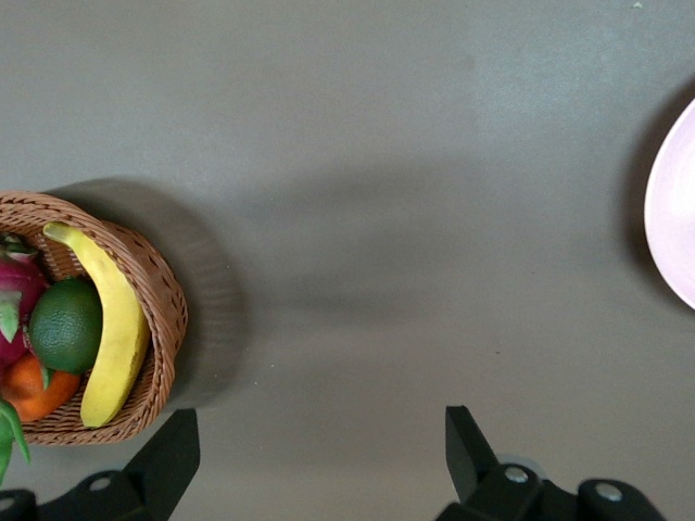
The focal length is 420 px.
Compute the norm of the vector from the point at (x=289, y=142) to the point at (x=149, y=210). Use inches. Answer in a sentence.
Measured in 3D, the distance from the point at (x=289, y=142) to the point at (x=149, y=210) is 6.1 in.
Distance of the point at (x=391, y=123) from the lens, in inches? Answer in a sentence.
Measured from the camera, the point at (x=391, y=123) is 12.6 in away.
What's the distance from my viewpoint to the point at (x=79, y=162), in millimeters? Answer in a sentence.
The camera is separated from the point at (x=79, y=162) by 395 mm.
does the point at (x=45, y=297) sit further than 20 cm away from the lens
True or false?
True
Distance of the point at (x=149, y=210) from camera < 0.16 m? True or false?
False
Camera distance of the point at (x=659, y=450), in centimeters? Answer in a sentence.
The point at (x=659, y=450) is at a depth of 34.1 cm.
